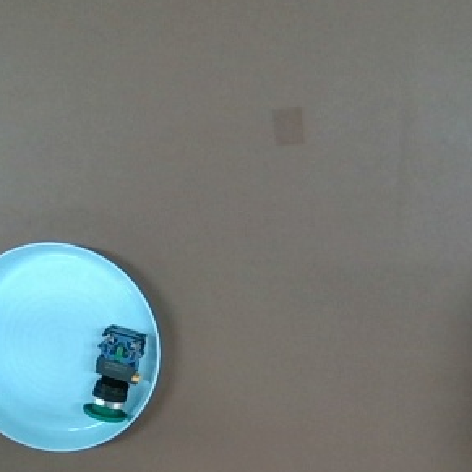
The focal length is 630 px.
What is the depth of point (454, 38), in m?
0.496
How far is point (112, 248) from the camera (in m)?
0.542
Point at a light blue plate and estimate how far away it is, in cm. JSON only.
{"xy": [34, 310], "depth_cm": 55.5}
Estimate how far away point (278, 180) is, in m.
0.523
